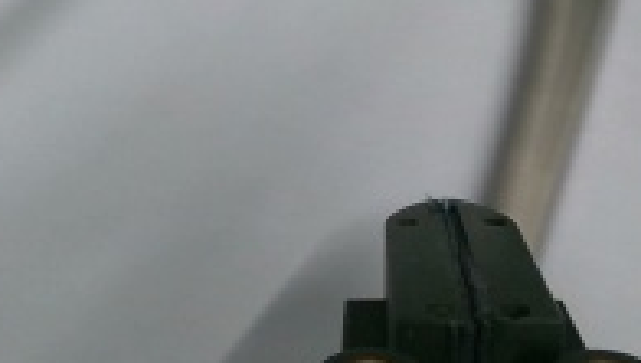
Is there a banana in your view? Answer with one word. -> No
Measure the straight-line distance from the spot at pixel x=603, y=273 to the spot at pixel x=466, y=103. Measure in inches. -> roughly 1.6 inches
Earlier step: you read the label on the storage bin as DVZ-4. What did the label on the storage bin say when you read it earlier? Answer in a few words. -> DVZ-4
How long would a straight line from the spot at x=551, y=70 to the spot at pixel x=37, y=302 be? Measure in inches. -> roughly 4.0 inches
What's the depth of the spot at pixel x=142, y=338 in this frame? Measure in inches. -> roughly 4.6 inches
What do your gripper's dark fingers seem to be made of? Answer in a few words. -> Black plastic or rubber
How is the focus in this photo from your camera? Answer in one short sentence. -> The image is soft and somewhat blurry, especially in the background.
